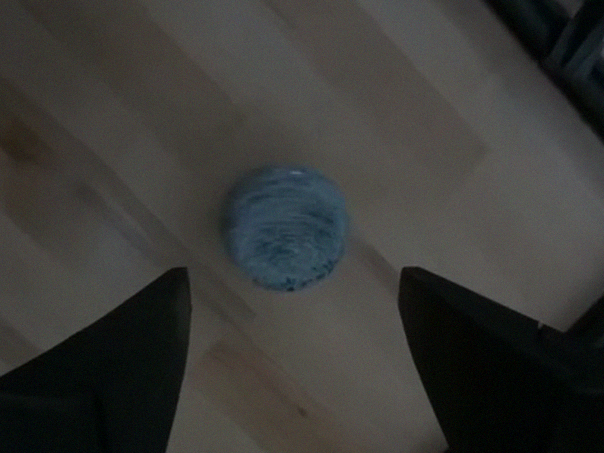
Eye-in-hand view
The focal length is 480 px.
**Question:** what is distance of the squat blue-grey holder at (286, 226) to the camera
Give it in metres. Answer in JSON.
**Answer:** {"value_m": 0.237}

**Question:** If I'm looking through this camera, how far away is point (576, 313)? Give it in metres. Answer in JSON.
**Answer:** {"value_m": 0.310}

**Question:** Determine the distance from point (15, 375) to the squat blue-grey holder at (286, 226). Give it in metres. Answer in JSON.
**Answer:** {"value_m": 0.181}

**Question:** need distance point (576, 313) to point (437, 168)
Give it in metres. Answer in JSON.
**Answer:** {"value_m": 0.129}

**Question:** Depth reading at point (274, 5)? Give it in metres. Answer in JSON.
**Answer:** {"value_m": 0.254}

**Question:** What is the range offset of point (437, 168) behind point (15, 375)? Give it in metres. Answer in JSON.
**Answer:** {"value_m": 0.222}

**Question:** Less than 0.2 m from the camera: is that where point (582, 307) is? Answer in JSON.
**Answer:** {"value": false}

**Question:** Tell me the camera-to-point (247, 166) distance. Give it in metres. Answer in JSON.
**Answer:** {"value_m": 0.264}

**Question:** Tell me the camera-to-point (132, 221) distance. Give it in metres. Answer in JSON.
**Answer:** {"value_m": 0.257}

